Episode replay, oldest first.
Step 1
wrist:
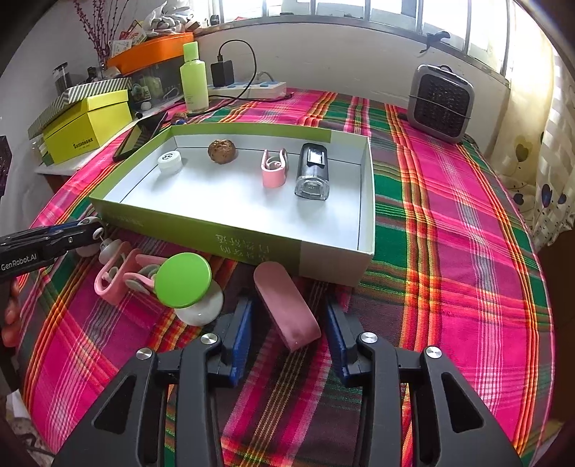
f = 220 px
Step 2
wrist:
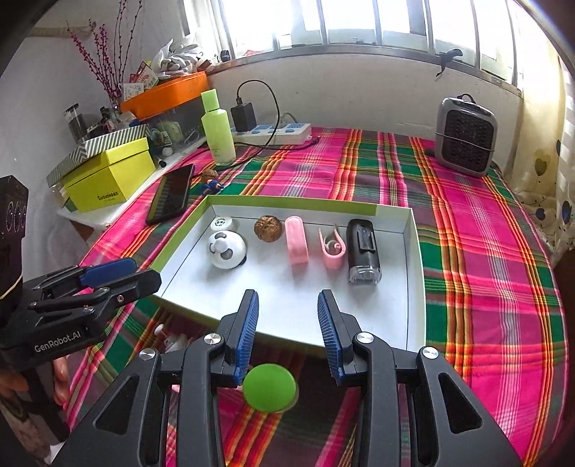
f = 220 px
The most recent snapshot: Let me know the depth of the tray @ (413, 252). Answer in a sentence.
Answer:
The estimated depth of the tray @ (413, 252) from the camera is 17.2 cm.
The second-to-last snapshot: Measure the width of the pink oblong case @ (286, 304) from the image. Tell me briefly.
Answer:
Width-wise, the pink oblong case @ (286, 304) comes in at 1.8 cm.
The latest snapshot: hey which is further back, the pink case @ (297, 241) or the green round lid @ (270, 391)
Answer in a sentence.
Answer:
Comparing how far the pink case @ (297, 241) and the green round lid @ (270, 391) are from the camera, the farther is the pink case.
